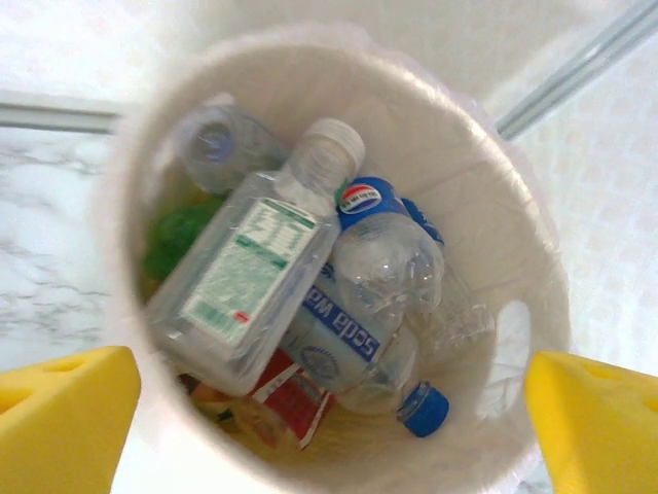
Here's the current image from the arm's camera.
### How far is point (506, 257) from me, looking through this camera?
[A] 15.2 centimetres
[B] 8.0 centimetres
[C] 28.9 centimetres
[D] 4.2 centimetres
C

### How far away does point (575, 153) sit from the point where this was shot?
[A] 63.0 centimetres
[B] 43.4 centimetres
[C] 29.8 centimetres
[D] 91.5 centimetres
A

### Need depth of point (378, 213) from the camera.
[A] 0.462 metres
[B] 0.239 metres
B

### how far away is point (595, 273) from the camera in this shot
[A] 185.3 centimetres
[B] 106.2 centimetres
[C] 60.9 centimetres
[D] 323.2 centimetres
C

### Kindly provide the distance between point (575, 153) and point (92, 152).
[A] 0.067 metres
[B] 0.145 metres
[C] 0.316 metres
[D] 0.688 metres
D

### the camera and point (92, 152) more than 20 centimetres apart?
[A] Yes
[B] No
A

